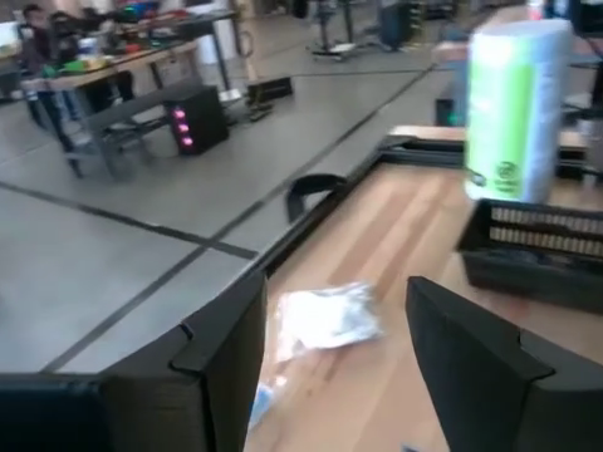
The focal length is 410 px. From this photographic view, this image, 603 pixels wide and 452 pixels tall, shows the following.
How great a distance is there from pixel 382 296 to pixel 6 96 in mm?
6931

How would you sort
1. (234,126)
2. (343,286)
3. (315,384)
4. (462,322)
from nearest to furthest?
(462,322) → (315,384) → (343,286) → (234,126)

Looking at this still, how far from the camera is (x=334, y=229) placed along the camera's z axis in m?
0.58

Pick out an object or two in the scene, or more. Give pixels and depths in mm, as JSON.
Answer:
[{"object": "white packet", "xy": [324, 318], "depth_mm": 405}]

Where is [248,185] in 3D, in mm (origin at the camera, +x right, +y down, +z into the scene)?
(-399, -304, 3051)

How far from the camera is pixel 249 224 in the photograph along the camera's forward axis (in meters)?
2.52

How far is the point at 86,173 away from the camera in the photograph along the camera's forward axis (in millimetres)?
3892

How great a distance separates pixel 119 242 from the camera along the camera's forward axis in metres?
2.59

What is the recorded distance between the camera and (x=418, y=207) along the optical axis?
0.59 metres

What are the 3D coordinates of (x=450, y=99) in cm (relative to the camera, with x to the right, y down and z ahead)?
(81.7, -69.3, 223.3)

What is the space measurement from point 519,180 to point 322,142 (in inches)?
121.61

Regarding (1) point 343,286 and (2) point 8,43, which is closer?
(1) point 343,286

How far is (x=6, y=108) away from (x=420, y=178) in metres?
7.17

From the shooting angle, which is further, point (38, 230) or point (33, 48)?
point (33, 48)

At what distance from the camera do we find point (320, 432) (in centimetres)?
32.2

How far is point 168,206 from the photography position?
2949 millimetres

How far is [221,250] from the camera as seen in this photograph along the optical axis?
2301 millimetres

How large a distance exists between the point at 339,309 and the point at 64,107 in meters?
3.88
